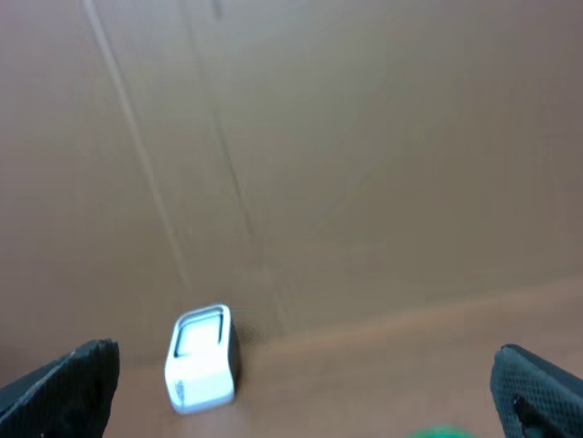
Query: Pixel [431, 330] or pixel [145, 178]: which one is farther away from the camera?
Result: Pixel [145, 178]
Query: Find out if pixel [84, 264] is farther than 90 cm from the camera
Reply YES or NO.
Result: NO
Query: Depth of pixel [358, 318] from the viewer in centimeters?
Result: 63.9 cm
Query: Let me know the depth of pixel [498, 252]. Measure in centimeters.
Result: 58.1 cm
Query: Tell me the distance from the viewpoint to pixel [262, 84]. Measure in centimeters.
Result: 58.8 cm
